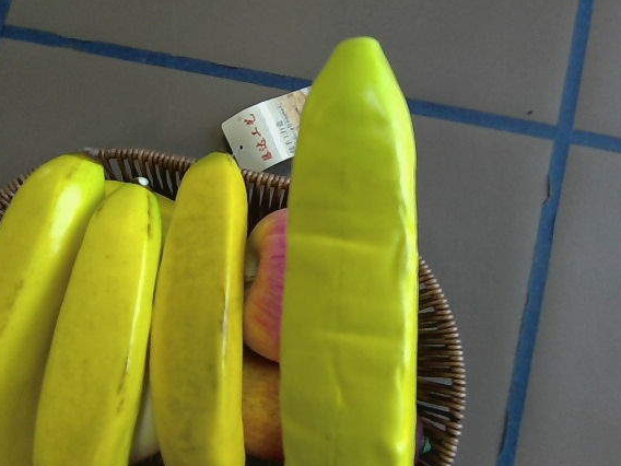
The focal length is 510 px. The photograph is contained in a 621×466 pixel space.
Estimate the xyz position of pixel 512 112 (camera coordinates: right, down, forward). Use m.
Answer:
(0.132, -0.079, 0.333)

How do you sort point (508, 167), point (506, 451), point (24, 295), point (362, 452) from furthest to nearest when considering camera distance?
point (508, 167)
point (506, 451)
point (24, 295)
point (362, 452)

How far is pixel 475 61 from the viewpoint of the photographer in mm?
339

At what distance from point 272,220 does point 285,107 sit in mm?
108

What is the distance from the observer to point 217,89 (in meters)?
0.345

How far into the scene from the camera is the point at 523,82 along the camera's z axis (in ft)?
1.100

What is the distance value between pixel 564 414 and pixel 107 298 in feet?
0.891

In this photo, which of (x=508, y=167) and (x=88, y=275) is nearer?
(x=88, y=275)

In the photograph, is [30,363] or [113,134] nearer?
[30,363]

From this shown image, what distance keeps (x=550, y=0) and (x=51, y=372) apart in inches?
14.53

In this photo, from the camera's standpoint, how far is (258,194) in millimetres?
294

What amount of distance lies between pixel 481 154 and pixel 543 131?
0.043 metres

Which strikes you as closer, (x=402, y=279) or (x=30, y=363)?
(x=402, y=279)

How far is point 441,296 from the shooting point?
278mm

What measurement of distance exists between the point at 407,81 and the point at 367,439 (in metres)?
0.275

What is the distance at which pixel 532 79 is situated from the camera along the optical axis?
0.335 metres

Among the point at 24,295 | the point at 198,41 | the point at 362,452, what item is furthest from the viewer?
the point at 198,41

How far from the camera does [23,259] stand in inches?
8.69

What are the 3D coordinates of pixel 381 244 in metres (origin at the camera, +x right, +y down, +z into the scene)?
(0.016, 0.003, 0.116)

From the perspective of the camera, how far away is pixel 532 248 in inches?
12.67

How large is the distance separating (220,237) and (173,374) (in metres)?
0.064

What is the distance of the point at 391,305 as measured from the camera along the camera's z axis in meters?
0.115

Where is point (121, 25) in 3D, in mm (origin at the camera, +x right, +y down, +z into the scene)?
(-133, -146, 354)
